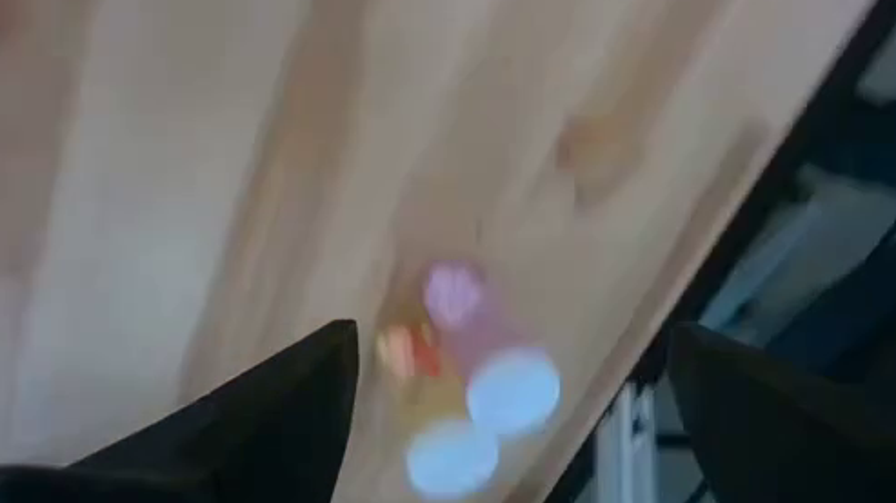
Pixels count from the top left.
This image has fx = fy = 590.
- the white cap at (451, 454) width (real) (meters): 0.026
